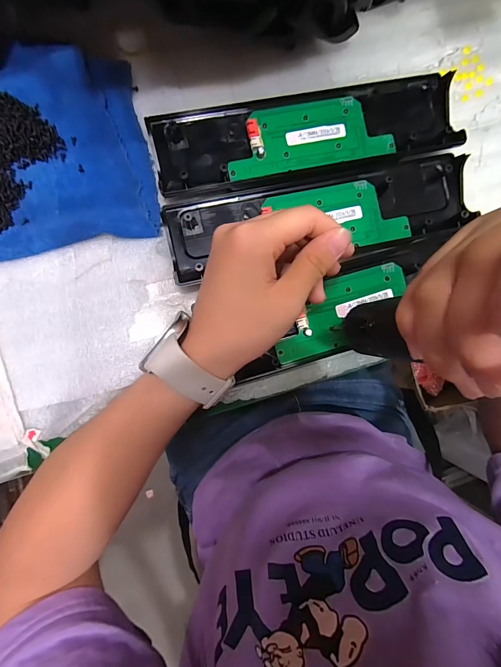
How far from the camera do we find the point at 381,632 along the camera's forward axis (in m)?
0.181

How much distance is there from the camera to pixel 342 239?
190 millimetres

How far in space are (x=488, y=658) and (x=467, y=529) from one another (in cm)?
7.8

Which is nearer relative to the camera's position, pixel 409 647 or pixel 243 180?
pixel 409 647

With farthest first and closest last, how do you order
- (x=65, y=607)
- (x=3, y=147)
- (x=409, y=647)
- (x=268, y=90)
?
(x=268, y=90), (x=3, y=147), (x=65, y=607), (x=409, y=647)

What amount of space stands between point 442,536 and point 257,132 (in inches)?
12.60

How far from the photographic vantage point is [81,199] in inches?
9.65

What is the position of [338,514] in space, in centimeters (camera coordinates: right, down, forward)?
(7.2, 14.9, 26.4)

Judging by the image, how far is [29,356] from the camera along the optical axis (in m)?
0.247

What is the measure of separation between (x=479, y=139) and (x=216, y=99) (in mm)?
231

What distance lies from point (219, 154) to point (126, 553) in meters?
1.131

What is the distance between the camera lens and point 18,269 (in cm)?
24.6

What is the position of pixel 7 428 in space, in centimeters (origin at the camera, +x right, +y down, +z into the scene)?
(-18.4, 7.2, 24.2)

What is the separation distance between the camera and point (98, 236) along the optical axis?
251mm

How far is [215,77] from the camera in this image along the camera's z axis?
262 mm

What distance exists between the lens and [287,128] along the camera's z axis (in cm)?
25.7

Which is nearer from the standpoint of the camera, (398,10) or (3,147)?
(3,147)

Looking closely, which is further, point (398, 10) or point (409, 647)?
point (398, 10)

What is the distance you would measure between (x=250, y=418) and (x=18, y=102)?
389 mm

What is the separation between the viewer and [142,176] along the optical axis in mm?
249

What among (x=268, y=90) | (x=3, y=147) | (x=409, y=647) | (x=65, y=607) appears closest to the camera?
(x=409, y=647)

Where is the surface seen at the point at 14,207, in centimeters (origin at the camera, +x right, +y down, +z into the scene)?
(-17.7, -9.5, 24.1)

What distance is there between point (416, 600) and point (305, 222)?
227mm
